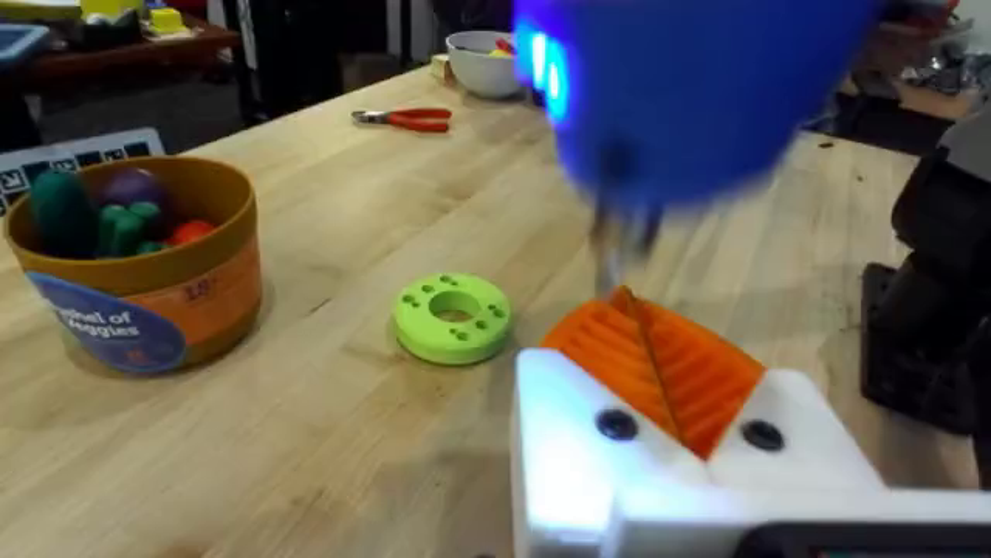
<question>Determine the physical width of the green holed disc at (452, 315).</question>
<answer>3.3in</answer>
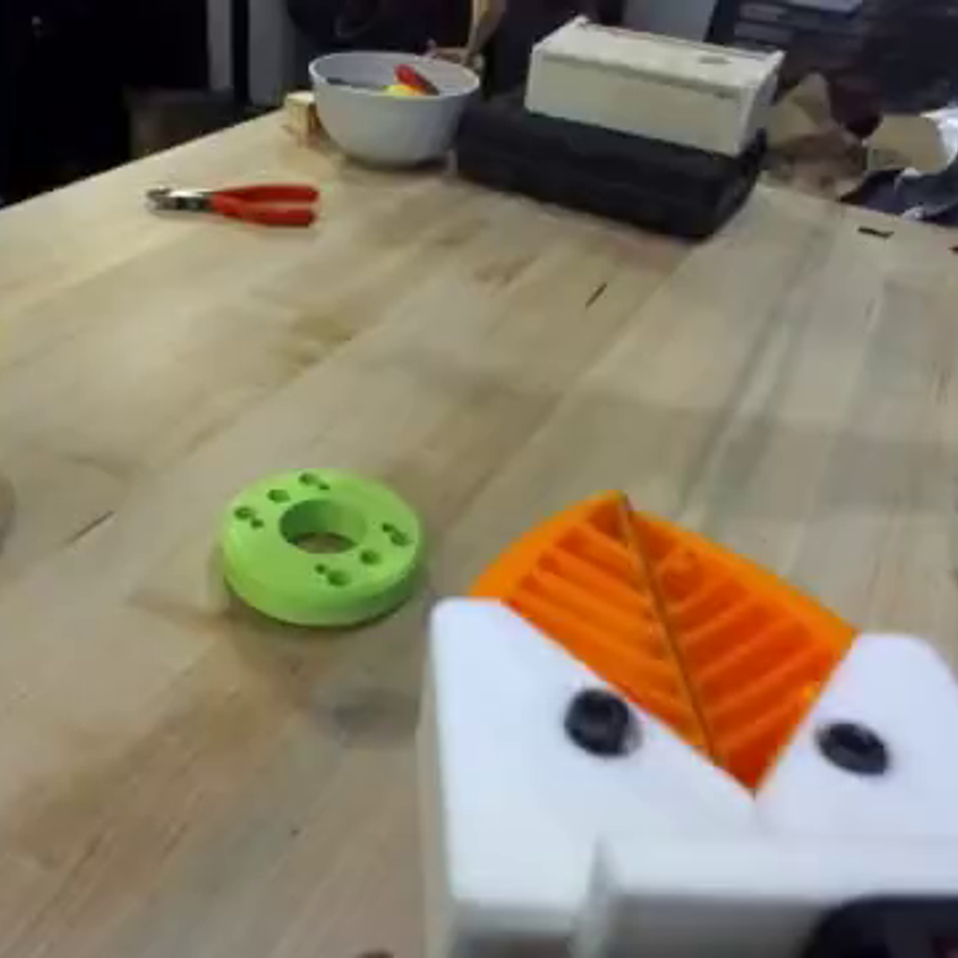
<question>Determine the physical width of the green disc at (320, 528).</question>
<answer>3.3in</answer>
